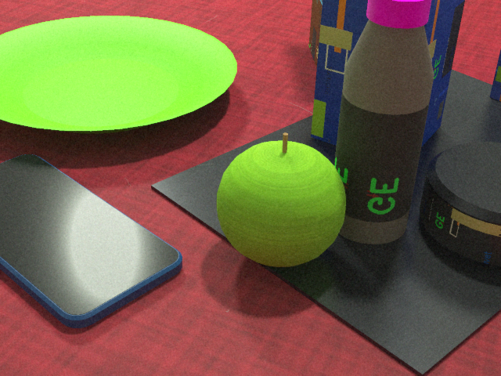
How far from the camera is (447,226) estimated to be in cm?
39.8

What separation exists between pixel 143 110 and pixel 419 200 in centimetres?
20.8

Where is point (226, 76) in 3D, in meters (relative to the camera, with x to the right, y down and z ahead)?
(-0.017, -0.082, 0.542)

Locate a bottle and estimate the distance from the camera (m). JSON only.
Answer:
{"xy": [383, 119], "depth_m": 0.369}

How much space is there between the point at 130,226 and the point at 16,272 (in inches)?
2.58

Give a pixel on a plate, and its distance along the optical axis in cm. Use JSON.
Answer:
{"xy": [109, 73], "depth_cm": 58.3}

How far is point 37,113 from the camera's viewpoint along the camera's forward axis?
1.716ft

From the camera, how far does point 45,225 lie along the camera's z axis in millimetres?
406

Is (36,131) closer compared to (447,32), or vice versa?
(447,32)

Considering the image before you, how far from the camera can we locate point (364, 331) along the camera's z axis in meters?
0.354

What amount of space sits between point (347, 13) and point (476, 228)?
155 mm

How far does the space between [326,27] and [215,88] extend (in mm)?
102

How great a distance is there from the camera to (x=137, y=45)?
615 mm

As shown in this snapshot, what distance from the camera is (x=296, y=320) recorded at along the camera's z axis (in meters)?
0.362

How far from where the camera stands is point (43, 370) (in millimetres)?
331

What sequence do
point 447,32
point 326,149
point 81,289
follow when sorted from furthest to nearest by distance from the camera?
point 326,149, point 447,32, point 81,289

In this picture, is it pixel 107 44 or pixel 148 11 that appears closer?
pixel 107 44

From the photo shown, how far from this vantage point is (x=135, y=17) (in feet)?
2.065

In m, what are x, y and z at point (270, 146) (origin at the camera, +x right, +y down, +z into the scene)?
(0.010, -0.021, 0.377)
